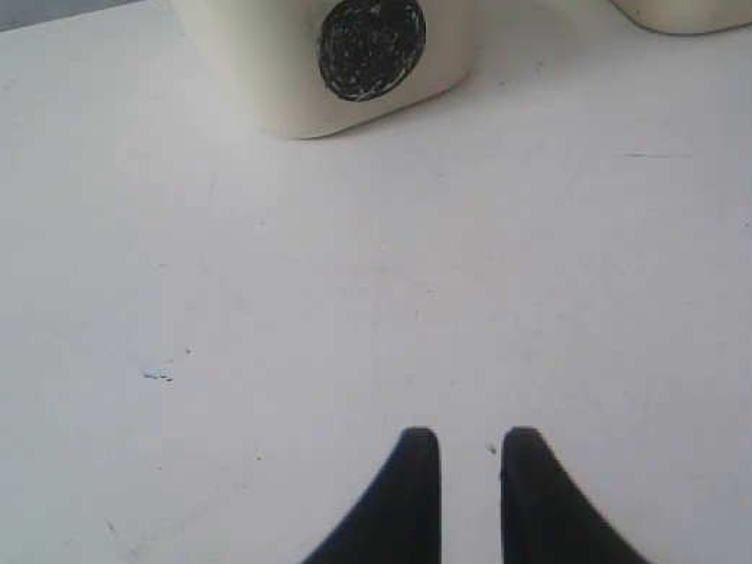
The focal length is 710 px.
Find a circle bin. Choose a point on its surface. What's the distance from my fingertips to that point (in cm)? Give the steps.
Where the fingertips would meet: at (469, 479), depth: about 12.0 cm
Circle bin: at (361, 64), depth: about 40.0 cm
Ahead = object depth - fingertip depth = 40.0 - 12.0 = 28.0 cm
Right of the fingertips: about -5.7 cm
Down from the fingertips: about -15.9 cm
Distance = sqrt(ahead^2 + right^2 + down^2) = sqrt(28.0^2 + (-5.7)^2 + (-15.9)^2) = 32.7 cm
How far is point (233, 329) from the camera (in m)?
0.317
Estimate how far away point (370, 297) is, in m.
0.325
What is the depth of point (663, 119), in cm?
41.2
